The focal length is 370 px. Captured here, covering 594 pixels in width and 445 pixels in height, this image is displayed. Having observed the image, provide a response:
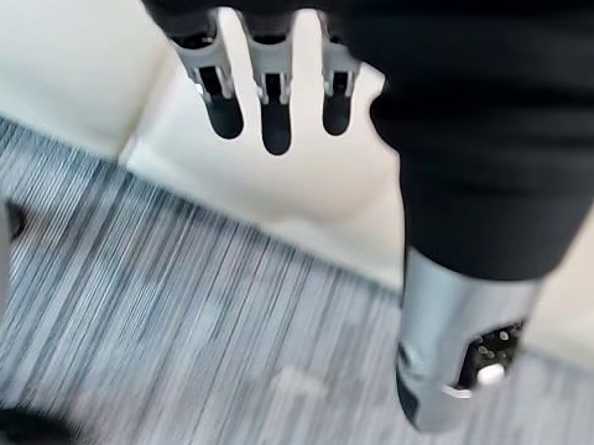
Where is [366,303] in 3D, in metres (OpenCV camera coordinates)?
(0.146, 0.166, 0.775)

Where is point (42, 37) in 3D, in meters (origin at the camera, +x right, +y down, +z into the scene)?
(-0.153, -0.112, 0.234)

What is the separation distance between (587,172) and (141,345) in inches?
24.42

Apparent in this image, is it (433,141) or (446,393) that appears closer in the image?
(433,141)

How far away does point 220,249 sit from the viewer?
63.8cm

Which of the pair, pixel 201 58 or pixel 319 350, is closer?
pixel 201 58

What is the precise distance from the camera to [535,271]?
0.237 ft

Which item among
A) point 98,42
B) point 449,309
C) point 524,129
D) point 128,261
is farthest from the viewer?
point 128,261

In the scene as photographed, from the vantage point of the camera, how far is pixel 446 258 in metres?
0.075

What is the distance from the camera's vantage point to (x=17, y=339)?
51.3 centimetres

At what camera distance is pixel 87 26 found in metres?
0.228

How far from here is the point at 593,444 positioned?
3.906 feet

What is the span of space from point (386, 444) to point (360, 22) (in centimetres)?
90.2

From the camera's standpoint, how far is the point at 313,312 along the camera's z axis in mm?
719

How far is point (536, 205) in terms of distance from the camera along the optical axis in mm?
62

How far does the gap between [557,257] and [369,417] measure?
2.653 ft

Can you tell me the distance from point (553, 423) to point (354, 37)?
1383mm

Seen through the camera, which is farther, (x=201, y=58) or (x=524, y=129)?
(x=201, y=58)

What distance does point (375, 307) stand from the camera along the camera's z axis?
0.784 metres

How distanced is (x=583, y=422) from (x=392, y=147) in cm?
153.9

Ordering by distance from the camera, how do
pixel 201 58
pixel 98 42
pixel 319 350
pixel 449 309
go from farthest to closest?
pixel 319 350 > pixel 98 42 > pixel 201 58 > pixel 449 309

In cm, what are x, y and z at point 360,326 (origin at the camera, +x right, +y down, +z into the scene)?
(13.1, 21.2, 76.8)

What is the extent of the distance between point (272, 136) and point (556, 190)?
13.1cm
